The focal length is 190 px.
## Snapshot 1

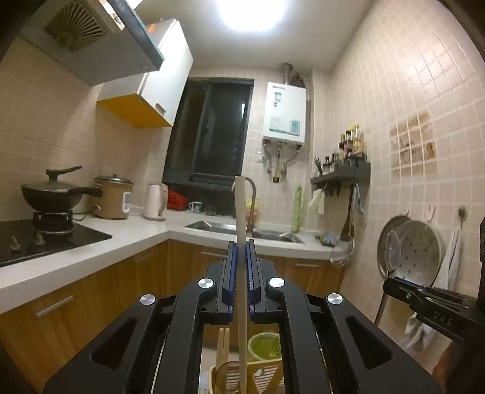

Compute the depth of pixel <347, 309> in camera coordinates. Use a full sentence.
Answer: Along the camera's viewing axis, pixel <347, 309> is 0.061m out.
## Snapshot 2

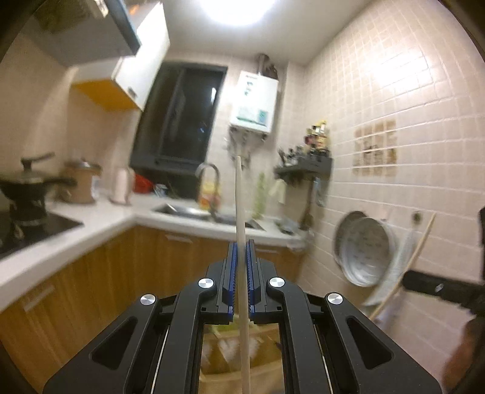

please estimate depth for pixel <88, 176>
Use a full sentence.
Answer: In this image, the depth of pixel <88, 176> is roughly 0.778m.
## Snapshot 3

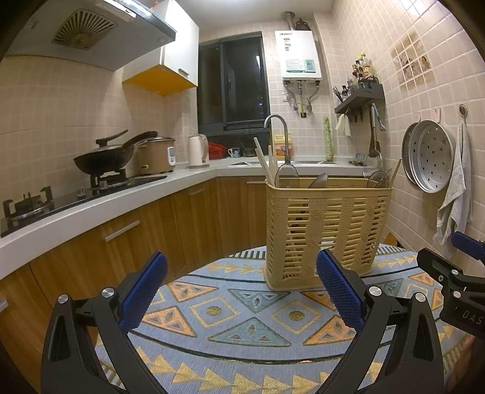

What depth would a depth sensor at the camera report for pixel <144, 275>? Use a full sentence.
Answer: Pixel <144, 275> is at a depth of 0.081m.
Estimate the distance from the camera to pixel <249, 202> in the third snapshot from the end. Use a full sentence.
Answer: Relative to the camera, pixel <249, 202> in the third snapshot from the end sits at a depth of 1.471m.
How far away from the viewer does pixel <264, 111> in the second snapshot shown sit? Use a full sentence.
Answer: Along the camera's viewing axis, pixel <264, 111> in the second snapshot shown is 1.423m out.
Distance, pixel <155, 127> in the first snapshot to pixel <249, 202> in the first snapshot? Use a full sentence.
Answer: distance from pixel <155, 127> in the first snapshot to pixel <249, 202> in the first snapshot is roughly 0.983m
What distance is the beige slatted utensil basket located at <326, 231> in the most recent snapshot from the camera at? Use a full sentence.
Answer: The distance between the lens and the beige slatted utensil basket located at <326, 231> in the most recent snapshot is 0.214m.
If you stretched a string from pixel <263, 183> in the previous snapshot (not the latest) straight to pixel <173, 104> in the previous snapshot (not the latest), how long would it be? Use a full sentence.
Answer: Taking depth into account, pixel <263, 183> in the previous snapshot (not the latest) and pixel <173, 104> in the previous snapshot (not the latest) are 1.111m apart.
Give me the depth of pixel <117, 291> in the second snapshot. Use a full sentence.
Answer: Measured from the camera, pixel <117, 291> in the second snapshot is 0.708m away.
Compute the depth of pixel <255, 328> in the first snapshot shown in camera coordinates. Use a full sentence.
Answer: Pixel <255, 328> in the first snapshot shown appears at a camera distance of 0.954m.
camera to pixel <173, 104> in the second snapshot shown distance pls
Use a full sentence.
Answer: Pixel <173, 104> in the second snapshot shown has a depth from the camera of 1.487m.
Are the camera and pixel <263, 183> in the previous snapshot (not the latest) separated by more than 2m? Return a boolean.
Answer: False
